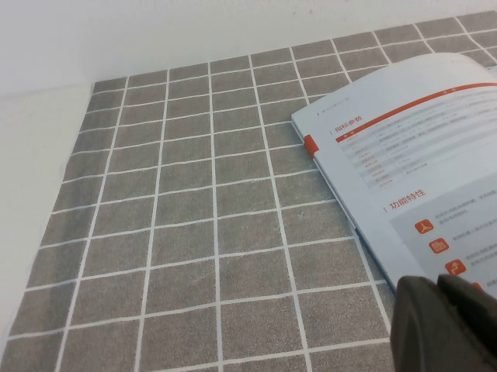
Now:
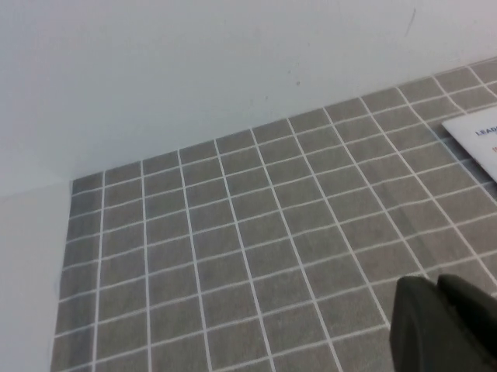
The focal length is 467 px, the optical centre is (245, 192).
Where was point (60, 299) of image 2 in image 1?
[64, 181]
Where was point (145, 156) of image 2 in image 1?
[172, 66]
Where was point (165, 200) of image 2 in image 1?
[189, 104]
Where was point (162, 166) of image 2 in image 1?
[190, 75]
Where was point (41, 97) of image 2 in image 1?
out of view
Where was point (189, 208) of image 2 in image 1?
[214, 112]
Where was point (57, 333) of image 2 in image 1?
[54, 210]
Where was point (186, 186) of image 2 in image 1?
[214, 93]
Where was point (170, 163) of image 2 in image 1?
[199, 74]
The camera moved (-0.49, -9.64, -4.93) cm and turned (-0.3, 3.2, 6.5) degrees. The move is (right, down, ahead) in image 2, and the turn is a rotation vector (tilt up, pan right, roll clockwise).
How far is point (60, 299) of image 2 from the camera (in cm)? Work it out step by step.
Same point in image 1: (64, 181)
Lens distortion: small
With the camera's turn undone = (64, 181) rotated by (0.3, -3.2, -6.5) degrees = (33, 201)
Disparity in y = 201 - 299 = -98 px
Pixels from centre = 201 - 192 = 9 px
Depth = (focal length * move down - pixels from centre * move ahead) / disparity = (467 * (-9.64) - 9 * (-4.93)) / (-98) = (-4501.88 - (-44.37)) / (-98) = -4457.51 / (-98) = 45.5 cm
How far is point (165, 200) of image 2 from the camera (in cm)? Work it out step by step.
Same point in image 1: (189, 104)
Lens distortion: small
With the camera's turn undone = (189, 104) rotated by (0.3, -3.2, -6.5) degrees = (152, 109)
Disparity in y = 109 - 200 = -91 px
Pixels from centre = 109 - 192 = -83 px
Depth = (focal length * move down - pixels from centre * move ahead) / disparity = (467 * (-9.64) - (-83) * (-4.93)) / (-91) = (-4501.88 - 409.19) / (-91) = -4911.07 / (-91) = 54.0 cm
